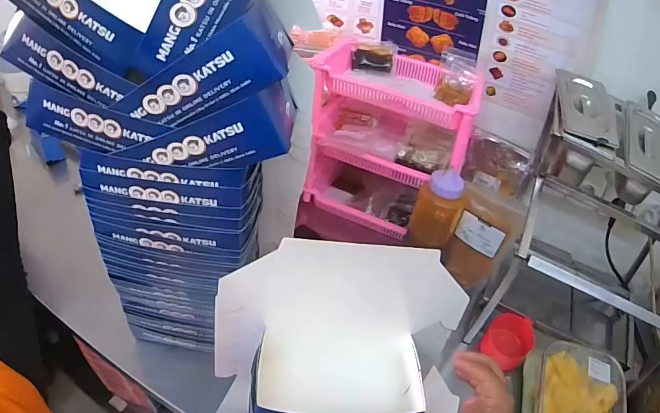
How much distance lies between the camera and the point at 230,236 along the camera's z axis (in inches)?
16.63

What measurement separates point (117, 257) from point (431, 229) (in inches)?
20.28

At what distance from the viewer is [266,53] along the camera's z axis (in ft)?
1.025

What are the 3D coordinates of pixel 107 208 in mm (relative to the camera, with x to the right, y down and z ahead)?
(-230, 6, 400)

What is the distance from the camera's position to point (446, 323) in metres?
0.490

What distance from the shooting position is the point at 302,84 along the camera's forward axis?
0.442 meters

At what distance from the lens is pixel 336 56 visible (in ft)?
2.766

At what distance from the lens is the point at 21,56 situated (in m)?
0.287

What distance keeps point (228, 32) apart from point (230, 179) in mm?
137

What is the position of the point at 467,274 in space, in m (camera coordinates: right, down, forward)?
(0.287, 0.141, 0.835)

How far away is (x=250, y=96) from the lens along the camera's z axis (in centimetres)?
32.7

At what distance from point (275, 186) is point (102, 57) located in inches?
11.28

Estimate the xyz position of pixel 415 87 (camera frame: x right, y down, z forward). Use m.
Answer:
(0.179, -0.229, 0.817)

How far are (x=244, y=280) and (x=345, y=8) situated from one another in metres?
0.661

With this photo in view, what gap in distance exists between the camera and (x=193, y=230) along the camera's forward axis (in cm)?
41.4

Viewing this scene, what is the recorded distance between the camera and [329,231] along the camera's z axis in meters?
0.909
